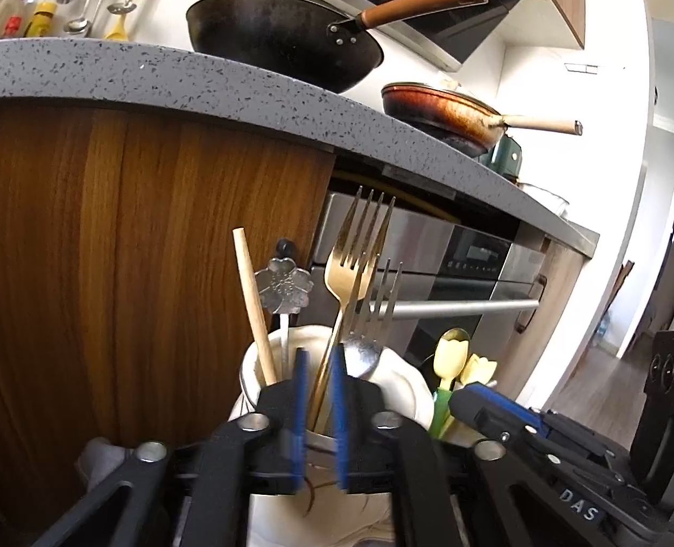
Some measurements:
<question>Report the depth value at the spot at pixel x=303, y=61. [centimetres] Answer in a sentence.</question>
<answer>Looking through the camera, the spot at pixel x=303, y=61 is about 41.0 centimetres away.</answer>
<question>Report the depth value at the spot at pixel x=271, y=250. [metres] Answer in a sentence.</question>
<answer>The estimated depth of the spot at pixel x=271, y=250 from the camera is 0.302 metres.</answer>
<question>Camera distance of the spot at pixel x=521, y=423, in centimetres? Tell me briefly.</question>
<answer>The depth of the spot at pixel x=521, y=423 is 14.0 centimetres.</answer>
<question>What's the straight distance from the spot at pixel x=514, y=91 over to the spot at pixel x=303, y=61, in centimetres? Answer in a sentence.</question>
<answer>The spot at pixel x=514, y=91 and the spot at pixel x=303, y=61 sit about 113.2 centimetres from each other.</answer>
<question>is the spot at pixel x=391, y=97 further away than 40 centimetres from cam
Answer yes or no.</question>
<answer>Yes.</answer>
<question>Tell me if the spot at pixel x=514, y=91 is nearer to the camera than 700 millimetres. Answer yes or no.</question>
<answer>No.</answer>
